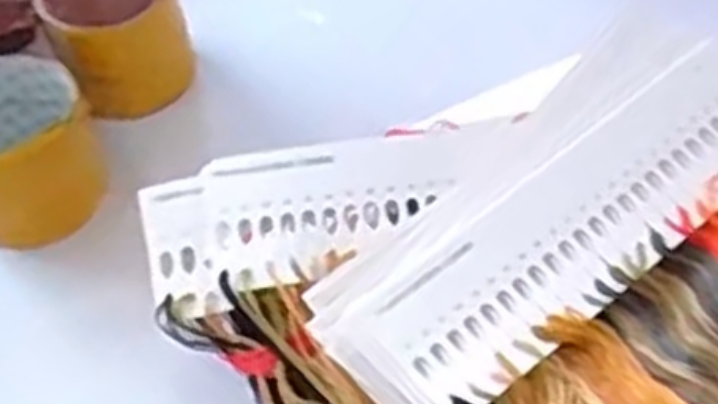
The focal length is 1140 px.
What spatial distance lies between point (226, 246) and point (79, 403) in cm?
12.2

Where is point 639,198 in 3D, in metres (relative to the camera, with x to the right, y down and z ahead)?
(0.149, -0.002, 0.595)

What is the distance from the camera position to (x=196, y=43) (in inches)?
30.47

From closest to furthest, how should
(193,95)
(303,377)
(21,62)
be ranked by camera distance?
1. (303,377)
2. (21,62)
3. (193,95)

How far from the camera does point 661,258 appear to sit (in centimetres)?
57.9

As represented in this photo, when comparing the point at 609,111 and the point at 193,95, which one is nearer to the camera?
the point at 609,111

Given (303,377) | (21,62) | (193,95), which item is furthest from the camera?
(193,95)

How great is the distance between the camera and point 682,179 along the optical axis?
60.3 cm

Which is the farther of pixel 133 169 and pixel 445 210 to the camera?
pixel 133 169

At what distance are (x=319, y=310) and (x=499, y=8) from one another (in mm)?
339

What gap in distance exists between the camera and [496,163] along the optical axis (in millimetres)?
613

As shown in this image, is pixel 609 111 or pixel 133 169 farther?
pixel 133 169

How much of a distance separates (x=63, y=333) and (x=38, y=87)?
0.478 ft

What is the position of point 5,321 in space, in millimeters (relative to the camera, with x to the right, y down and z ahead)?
(-195, 66, 664)

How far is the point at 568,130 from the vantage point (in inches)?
24.45

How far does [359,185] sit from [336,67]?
19.8 cm

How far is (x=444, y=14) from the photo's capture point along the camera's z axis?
2.686 feet

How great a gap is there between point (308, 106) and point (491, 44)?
143 mm

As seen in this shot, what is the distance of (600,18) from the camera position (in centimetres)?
81.3

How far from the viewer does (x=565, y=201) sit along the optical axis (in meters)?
0.594

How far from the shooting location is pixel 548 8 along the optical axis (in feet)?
2.676

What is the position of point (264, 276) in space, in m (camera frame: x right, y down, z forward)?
(-0.047, 0.038, 0.586)

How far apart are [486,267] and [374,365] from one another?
7.6 centimetres
